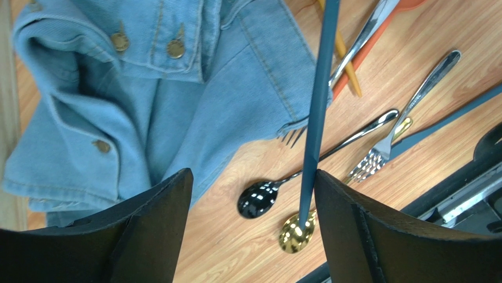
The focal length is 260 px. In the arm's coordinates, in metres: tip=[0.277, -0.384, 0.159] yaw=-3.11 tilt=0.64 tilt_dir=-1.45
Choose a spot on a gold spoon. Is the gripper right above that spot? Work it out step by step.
Gold spoon: pixel (291, 235)
Spot straight below the gripper: (261, 138)
Offset right in the picture ≈ 0.037 m
Offset up in the picture ≈ -0.122 m
Picture right, in the arm's axes = (cos(yaw), sin(yaw)) = (cos(-3.11), sin(-3.11)) = (-1.000, -0.032)
Picture up, in the arm's axes = (-sin(yaw), cos(yaw)) = (0.032, -1.000)
Move = offset right × picture right + offset up × picture up = 0.037 × (-1.000, -0.032) + (-0.122) × (0.032, -1.000) = (-0.041, 0.121) m
Target = tip + move = (0.277, -0.384) + (-0.041, 0.121) = (0.236, -0.263) m
Distance to move = √((-0.041)² + 0.121²) = 0.128 m
Lined up (within 0.02 m)? 0.128 ≥ 0.02, so no
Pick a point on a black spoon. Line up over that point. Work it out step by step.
Black spoon: pixel (259, 199)
Spot straight below the gripper: (261, 138)
Offset right in the picture ≈ -0.002 m
Offset up in the picture ≈ -0.078 m
Picture right, in the arm's axes = (cos(yaw), sin(yaw)) = (cos(-3.11), sin(-3.11)) = (-1.000, -0.032)
Picture up, in the arm's axes = (-sin(yaw), cos(yaw)) = (0.032, -1.000)
Move = offset right × picture right + offset up × picture up = -0.002 × (-1.000, -0.032) + (-0.078) × (0.032, -1.000) = (0.000, 0.078) m
Target = tip + move = (0.277, -0.384) + (0.000, 0.078) = (0.277, -0.306) m
Distance to move = √(0.000² + 0.078²) = 0.078 m
Lined up before moving (within 0.02 m)? 0.078 ≥ 0.02, so no
